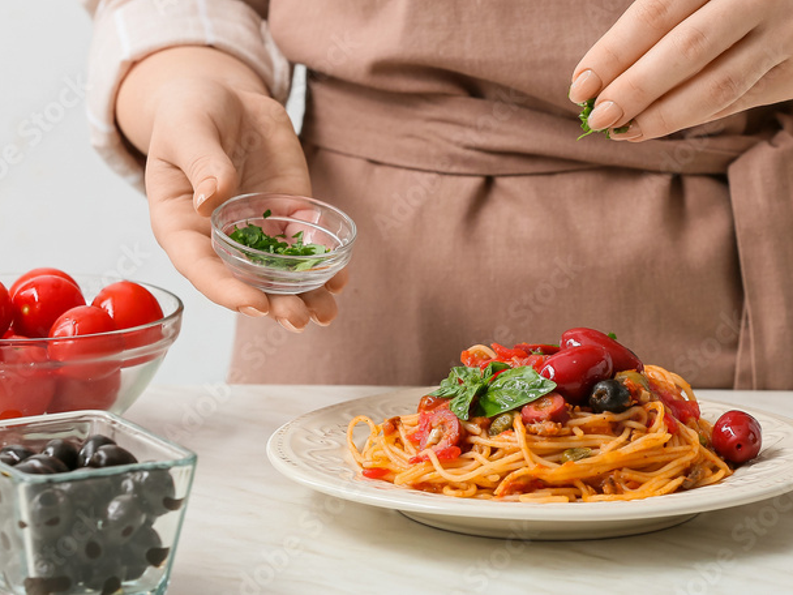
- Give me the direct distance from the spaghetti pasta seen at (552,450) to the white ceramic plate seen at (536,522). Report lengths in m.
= 0.086
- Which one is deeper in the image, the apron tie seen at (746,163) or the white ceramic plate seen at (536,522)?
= apron tie
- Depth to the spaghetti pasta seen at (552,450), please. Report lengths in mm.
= 870
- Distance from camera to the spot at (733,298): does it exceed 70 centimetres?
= Yes
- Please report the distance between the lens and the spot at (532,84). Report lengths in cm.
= 107.3
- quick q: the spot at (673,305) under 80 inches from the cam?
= Yes
